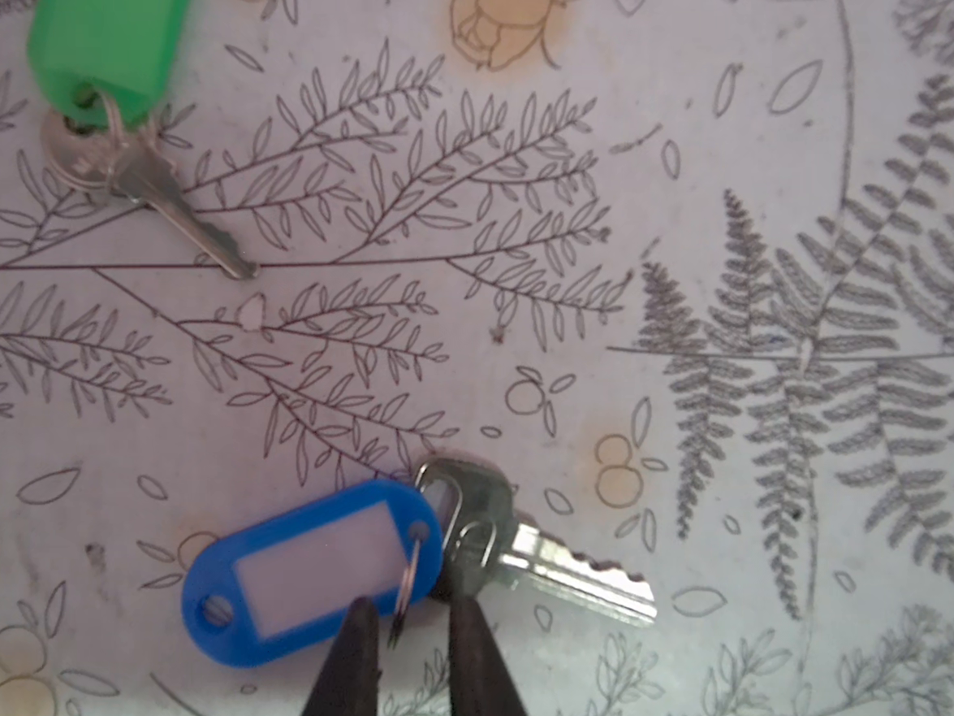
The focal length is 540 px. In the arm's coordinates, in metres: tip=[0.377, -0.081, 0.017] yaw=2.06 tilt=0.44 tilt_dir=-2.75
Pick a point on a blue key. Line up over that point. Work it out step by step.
Blue key: at (377, 537)
Going straight down, the gripper lands at: (409, 611)
Gap right in the image ≈ -0.006 m
Gap up in the image ≈ 0.014 m
Image right, in the arm's axes = (cos(yaw), sin(yaw)) = (cos(2.06), sin(2.06)) = (-0.470, 0.883)
Image up, in the arm's axes = (-sin(yaw), cos(yaw)) = (-0.883, -0.470)
Move = gap right × image right + gap up × image up = -0.006 × (-0.470, 0.883) + 0.014 × (-0.883, -0.470) = (-0.010, -0.012) m
Target = tip + move = (0.377, -0.081) + (-0.010, -0.012) = (0.367, -0.093) m
Length of the move = √((-0.010)² + (-0.012)²) = 0.016 m
Lined up before moving (within 0.02 m)? 0.016 < 0.02, so yes
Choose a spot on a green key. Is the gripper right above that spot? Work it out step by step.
Green key: at (145, 44)
Going straight down, the gripper lands at: (409, 611)
Gap right in the image ≈ -0.045 m
Gap up in the image ≈ 0.094 m
Image right, in the arm's axes = (cos(yaw), sin(yaw)) = (cos(2.06), sin(2.06)) = (-0.470, 0.883)
Image up, in the arm's axes = (-sin(yaw), cos(yaw)) = (-0.883, -0.470)
Move = gap right × image right + gap up × image up = -0.045 × (-0.470, 0.883) + 0.094 × (-0.883, -0.470) = (-0.062, -0.084) m
Target = tip + move = (0.377, -0.081) + (-0.062, -0.084) = (0.315, -0.165) m
Length of the move = √((-0.062)² + (-0.084)²) = 0.104 m
Lined up (within 0.02 m)? 0.104 ≥ 0.02, so no
